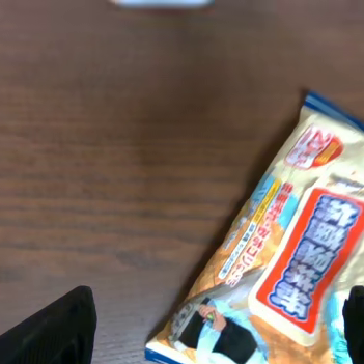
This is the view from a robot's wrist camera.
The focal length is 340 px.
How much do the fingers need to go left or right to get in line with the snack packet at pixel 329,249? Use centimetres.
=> Roughly 6.7 centimetres right.
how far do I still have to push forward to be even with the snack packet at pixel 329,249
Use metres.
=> Roughly 0.092 metres.
